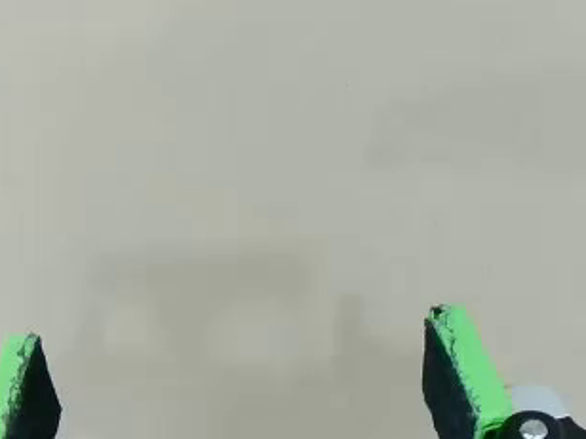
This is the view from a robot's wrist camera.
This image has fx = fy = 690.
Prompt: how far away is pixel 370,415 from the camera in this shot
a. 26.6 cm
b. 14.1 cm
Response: a.

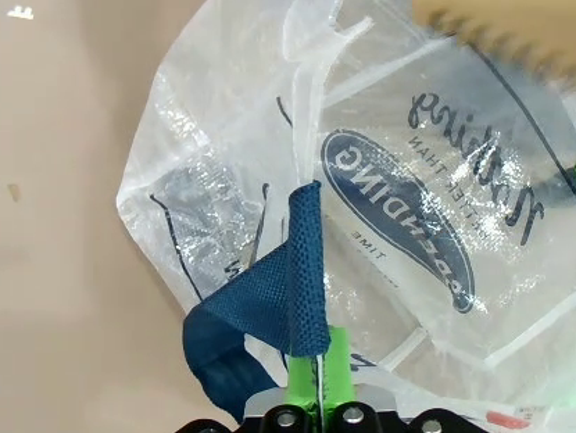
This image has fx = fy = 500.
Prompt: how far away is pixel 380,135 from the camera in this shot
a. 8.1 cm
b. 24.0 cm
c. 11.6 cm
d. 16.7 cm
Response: b.

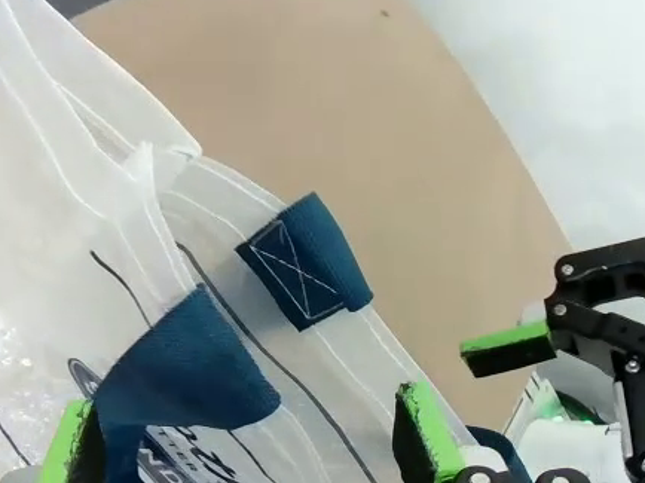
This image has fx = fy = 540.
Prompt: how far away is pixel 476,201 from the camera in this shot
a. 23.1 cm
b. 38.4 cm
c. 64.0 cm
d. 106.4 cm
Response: c.

